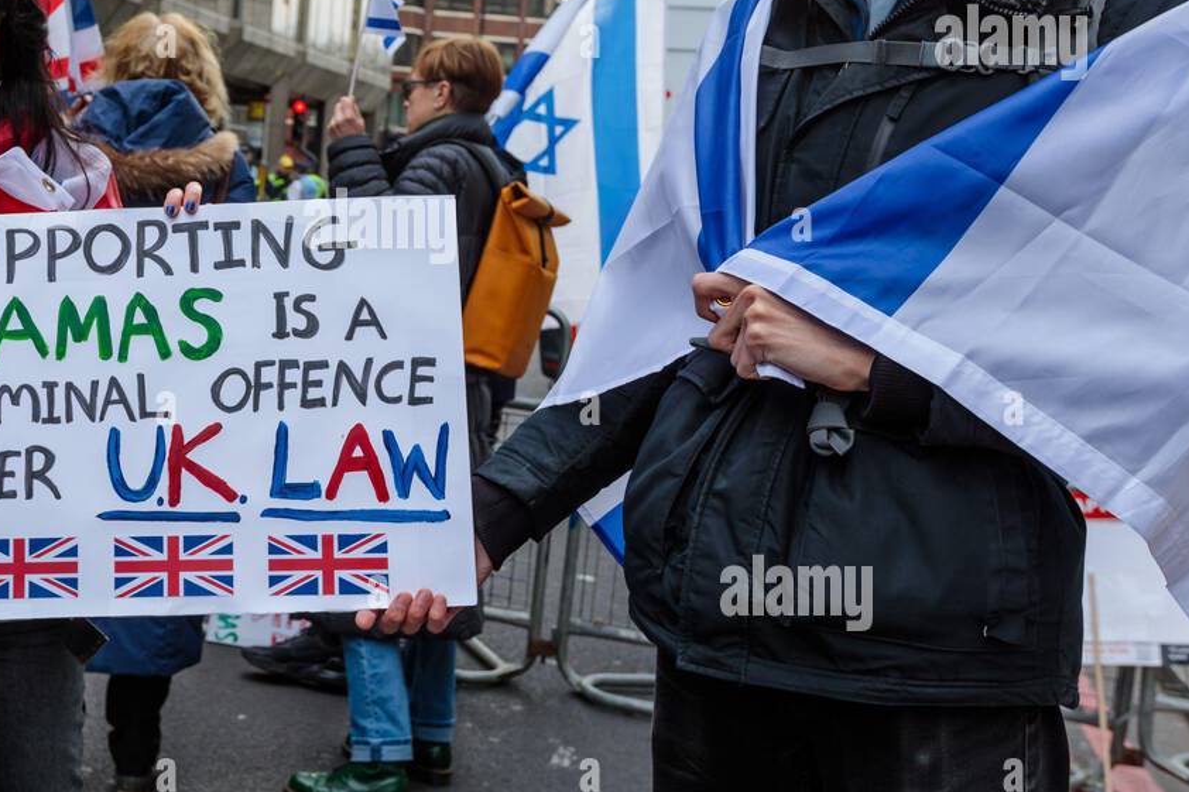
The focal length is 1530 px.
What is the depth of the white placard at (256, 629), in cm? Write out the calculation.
Edge pixels: (204, 626), (309, 626)
Actual size ≈ 32.0 cm
Size in the image = 309 − 204 = 105 px
Depth = focal length × actual size ÷ size in the image = 1530 × 32.0 ÷ 105 = 466.3 cm
